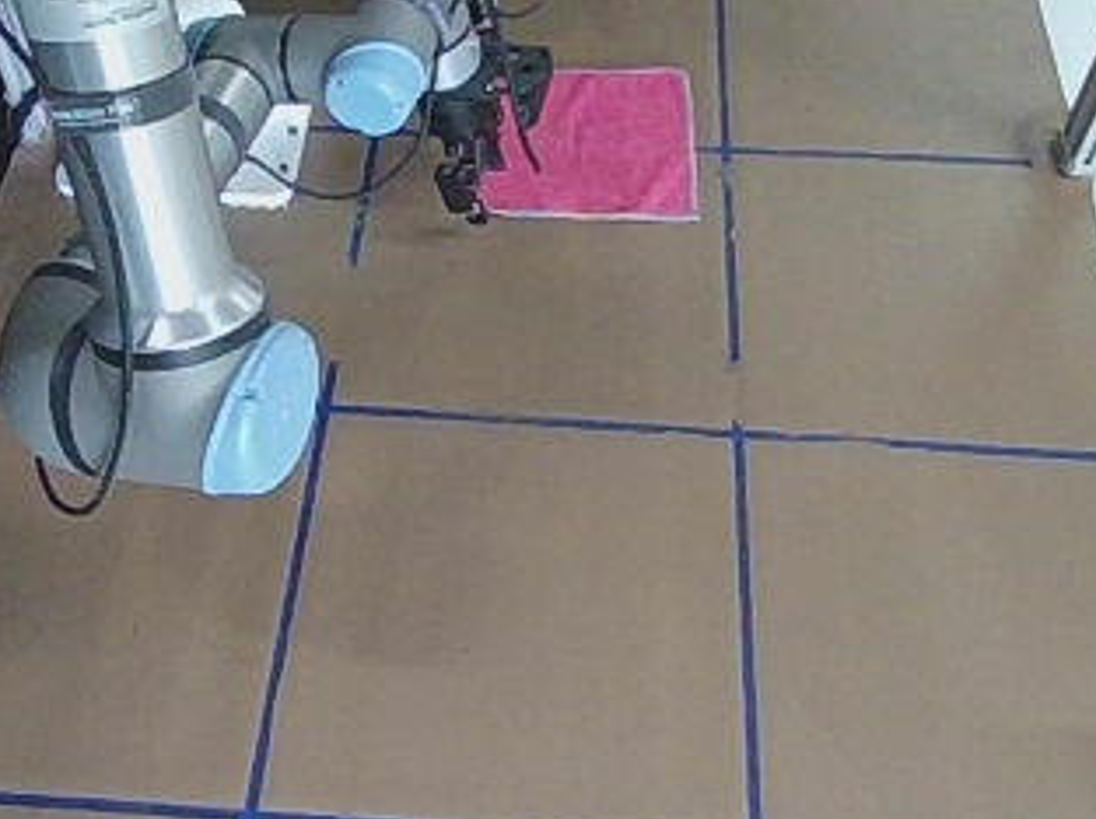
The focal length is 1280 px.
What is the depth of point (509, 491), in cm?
119.5
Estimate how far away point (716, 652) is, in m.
1.100
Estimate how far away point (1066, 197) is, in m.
1.411
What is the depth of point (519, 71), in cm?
121.3
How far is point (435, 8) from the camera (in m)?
1.109
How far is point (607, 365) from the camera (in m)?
1.282
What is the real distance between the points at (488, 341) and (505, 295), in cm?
6.6
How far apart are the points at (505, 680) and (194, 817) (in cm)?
27.4
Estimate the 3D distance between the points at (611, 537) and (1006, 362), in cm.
45.6
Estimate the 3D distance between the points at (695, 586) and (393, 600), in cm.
26.7
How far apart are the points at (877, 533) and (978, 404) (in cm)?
19.5
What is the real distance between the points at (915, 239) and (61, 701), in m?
0.979
